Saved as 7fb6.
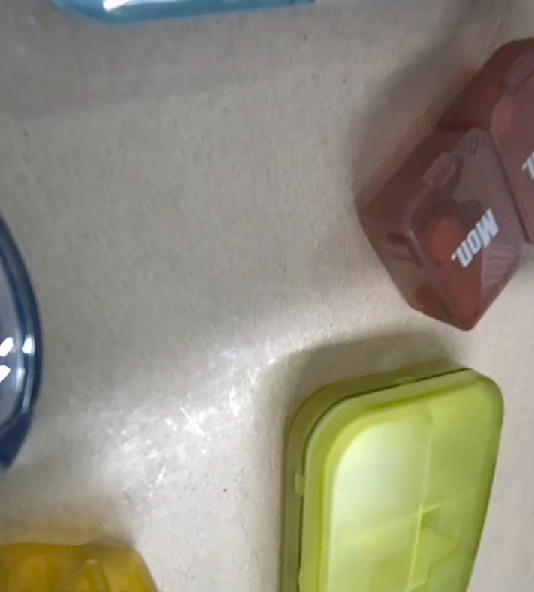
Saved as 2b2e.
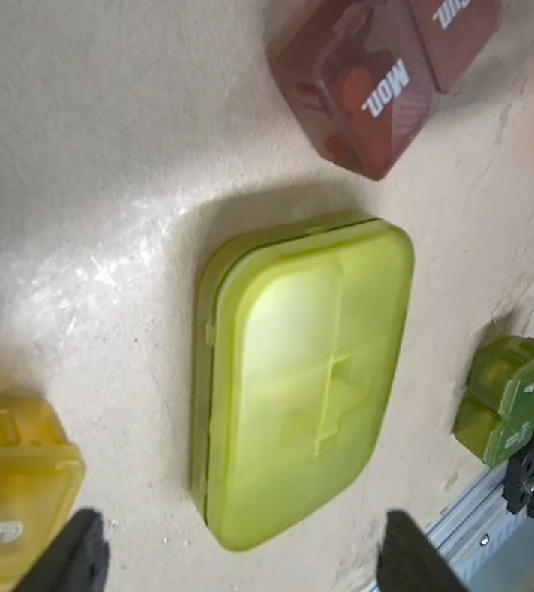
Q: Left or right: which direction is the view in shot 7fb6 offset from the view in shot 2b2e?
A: left
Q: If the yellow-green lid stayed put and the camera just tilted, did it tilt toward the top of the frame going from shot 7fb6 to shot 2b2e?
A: no
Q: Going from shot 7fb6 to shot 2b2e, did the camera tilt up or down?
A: down
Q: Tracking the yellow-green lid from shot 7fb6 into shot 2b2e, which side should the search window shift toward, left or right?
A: left
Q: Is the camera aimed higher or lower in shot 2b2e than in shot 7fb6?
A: lower
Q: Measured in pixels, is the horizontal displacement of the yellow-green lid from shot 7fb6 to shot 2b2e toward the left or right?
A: left
